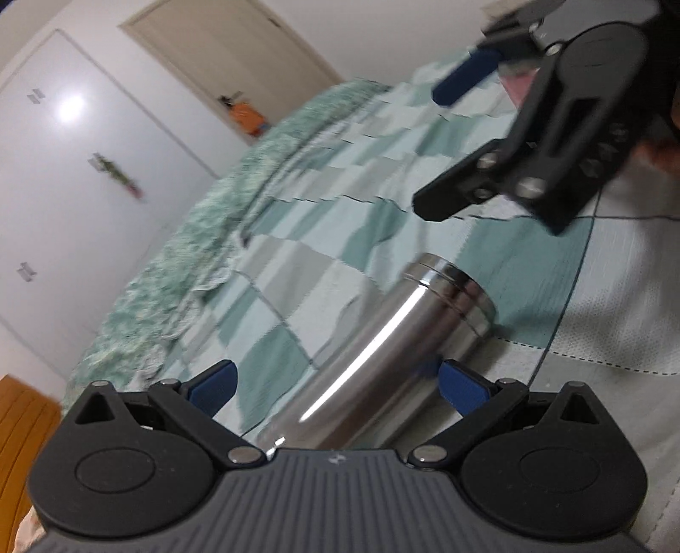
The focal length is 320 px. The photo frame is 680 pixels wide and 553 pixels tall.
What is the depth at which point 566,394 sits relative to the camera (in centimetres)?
7.3

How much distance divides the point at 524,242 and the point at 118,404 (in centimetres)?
23.6

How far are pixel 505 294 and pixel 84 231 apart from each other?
2.105 meters

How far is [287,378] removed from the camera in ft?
0.938

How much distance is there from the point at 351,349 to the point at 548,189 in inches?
4.86

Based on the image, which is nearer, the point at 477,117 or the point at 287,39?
the point at 477,117

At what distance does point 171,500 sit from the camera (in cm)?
4.1

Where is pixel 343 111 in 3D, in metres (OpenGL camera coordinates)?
(0.012, 0.528, -0.878)

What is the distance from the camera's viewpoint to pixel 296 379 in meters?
0.276

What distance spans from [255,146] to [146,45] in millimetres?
1627

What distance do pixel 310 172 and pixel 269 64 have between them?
174.0cm

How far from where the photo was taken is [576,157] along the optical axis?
0.202 feet

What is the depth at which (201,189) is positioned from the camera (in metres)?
1.782

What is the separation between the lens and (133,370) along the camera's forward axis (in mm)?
697

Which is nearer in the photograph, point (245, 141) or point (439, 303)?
point (439, 303)

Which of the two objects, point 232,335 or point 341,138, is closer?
point 232,335

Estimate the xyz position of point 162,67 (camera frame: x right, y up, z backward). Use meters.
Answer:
(-1.156, 1.413, -1.484)

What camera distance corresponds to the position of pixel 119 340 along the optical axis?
0.770 meters

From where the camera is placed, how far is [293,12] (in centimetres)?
169.6

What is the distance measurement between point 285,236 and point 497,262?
44.7 centimetres

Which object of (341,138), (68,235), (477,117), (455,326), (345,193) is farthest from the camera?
(68,235)

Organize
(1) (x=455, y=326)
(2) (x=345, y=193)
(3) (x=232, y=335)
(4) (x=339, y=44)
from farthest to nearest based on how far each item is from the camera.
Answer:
(4) (x=339, y=44) → (2) (x=345, y=193) → (3) (x=232, y=335) → (1) (x=455, y=326)

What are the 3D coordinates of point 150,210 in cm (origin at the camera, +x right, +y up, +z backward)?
(-114.0, 44.2, -164.9)
